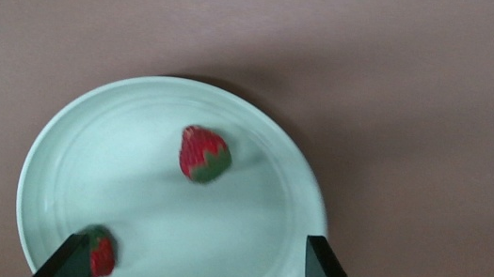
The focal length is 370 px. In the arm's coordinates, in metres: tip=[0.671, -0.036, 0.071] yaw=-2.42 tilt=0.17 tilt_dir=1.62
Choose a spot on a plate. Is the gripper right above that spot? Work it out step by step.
Plate: pixel (212, 253)
Where the gripper would land: (218, 175)
Gap right in the image ≈ -0.005 m
Gap up in the image ≈ -0.057 m
Image right, in the arm's axes = (cos(yaw), sin(yaw)) = (cos(-2.42), sin(-2.42)) = (-0.751, -0.661)
Image up, in the arm's axes = (-sin(yaw), cos(yaw)) = (0.661, -0.751)
Move = gap right · image right + gap up · image up = -0.005 · (-0.751, -0.661) + (-0.057) · (0.661, -0.751) = (-0.034, 0.046) m
New position = tip + move = (0.671, -0.036) + (-0.034, 0.046) = (0.637, 0.010) m
Length of the move = √((-0.034)² + 0.046²) = 0.057 m
Lined up (within 0.02 m)? 0.057 ≥ 0.02, so no
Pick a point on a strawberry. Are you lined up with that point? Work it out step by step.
Strawberry: pixel (205, 158)
Where the gripper would land: (218, 175)
Gap right in the image ≈ -0.005 m
Gap up in the image ≈ 0.020 m
Image right, in the arm's axes = (cos(yaw), sin(yaw)) = (cos(-2.42), sin(-2.42)) = (-0.751, -0.661)
Image up, in the arm's axes = (-sin(yaw), cos(yaw)) = (0.661, -0.751)
Move = gap right · image right + gap up · image up = -0.005 · (-0.751, -0.661) + 0.020 · (0.661, -0.751) = (0.017, -0.012) m
New position = tip + move = (0.671, -0.036) + (0.017, -0.012) = (0.688, -0.048) m
Length of the move = √(0.017² + (-0.012)²) = 0.021 m
Lined up (within 0.02 m)? 0.021 ≥ 0.02, so no
